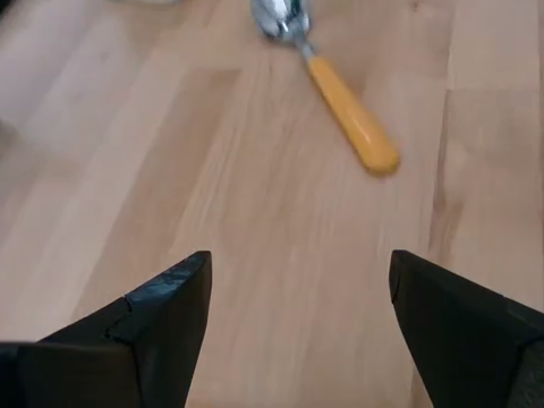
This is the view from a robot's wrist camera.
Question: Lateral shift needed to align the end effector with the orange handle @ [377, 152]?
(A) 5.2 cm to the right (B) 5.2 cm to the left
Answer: (A)

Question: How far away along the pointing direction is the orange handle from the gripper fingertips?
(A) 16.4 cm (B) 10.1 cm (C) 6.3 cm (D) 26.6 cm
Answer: (B)

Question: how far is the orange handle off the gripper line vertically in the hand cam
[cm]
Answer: 1.5 cm up.

